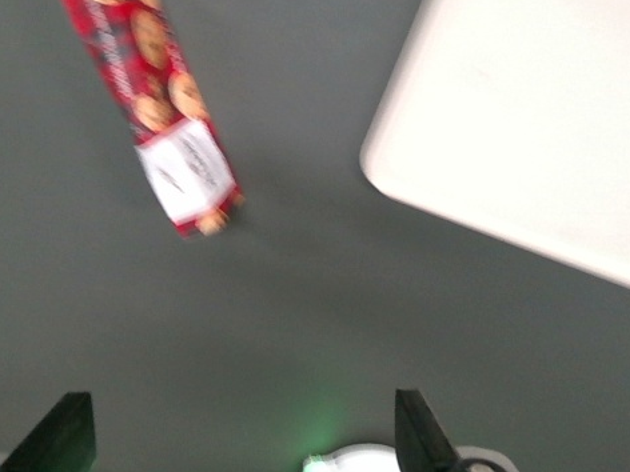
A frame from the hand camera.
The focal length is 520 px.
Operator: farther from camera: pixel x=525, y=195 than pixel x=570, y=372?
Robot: Nope
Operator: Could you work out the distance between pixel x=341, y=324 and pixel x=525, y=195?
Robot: 24.5 cm
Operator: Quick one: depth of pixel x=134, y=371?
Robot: 64.6 cm
